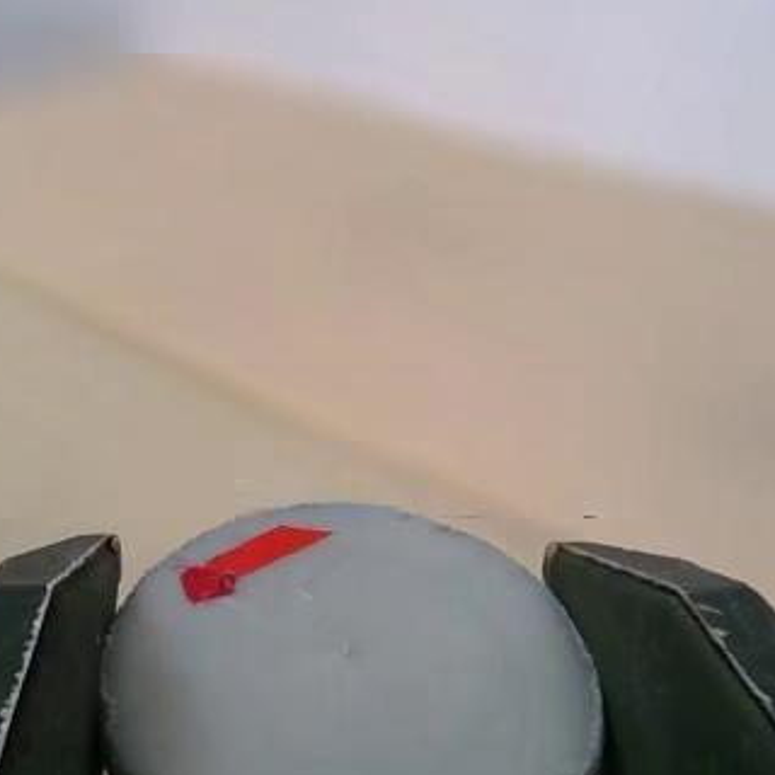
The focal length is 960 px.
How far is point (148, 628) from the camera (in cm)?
9.2
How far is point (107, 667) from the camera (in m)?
0.09
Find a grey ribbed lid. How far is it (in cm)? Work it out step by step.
Location: (347, 722)
Opposite edges: (102, 727), (601, 727)
Apparent size = 601 − 102 = 499 px
Physical size ≈ 4.3 cm
Distance = focal length × physical size ÷ apparent size = 960 × 4.3 ÷ 499 = 8.3 cm
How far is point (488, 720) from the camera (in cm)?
8.1
